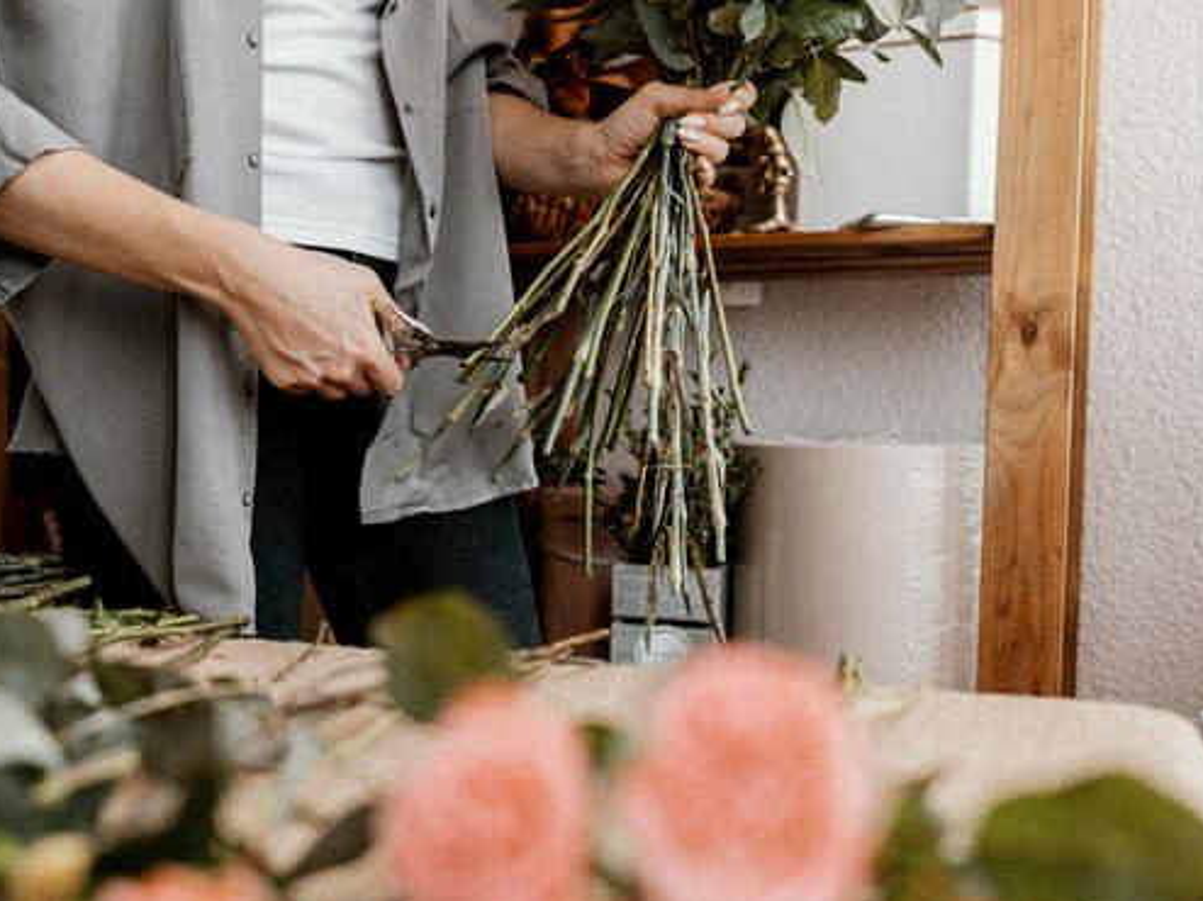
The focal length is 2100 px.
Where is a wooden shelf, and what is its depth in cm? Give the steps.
Pixel: (829, 254)
Edge pixels: (512, 259), (989, 249)
Size in pixels = √((989 − 512)² + (259 − 249)²) = 477 px
Physical size ≈ 47.7 cm
Depth = focal length × physical size ÷ size in pixels = 2100 × 47.7 ÷ 477 = 210.0 cm
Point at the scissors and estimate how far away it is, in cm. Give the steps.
Pixel: (424, 339)
Edge pixels: (376, 327), (507, 359)
Size in pixels = √((507 − 376)² + (359 − 327)²) = 135 px
Physical size ≈ 9.2 cm
Depth = focal length × physical size ÷ size in pixels = 2100 × 9.2 ÷ 135 = 143.1 cm
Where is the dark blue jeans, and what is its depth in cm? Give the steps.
Pixel: (322, 529)
Edge pixels: (20, 461), (527, 558)
Size in pixels = √((527 − 20)² + (558 − 461)²) = 516 px
Physical size ≈ 39.0 cm
Depth = focal length × physical size ÷ size in pixels = 2100 × 39.0 ÷ 516 = 158.7 cm
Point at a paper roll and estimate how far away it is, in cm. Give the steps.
Pixel: (865, 556)
Edge pixels: (739, 449), (975, 624)
Size in pixels = √((975 − 739)² + (624 − 449)²) = 294 px
Physical size ≈ 27.1 cm
Depth = focal length × physical size ÷ size in pixels = 2100 × 27.1 ÷ 294 = 193.6 cm
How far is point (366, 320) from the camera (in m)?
1.392
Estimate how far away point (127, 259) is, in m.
1.362
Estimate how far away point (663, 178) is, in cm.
156.0
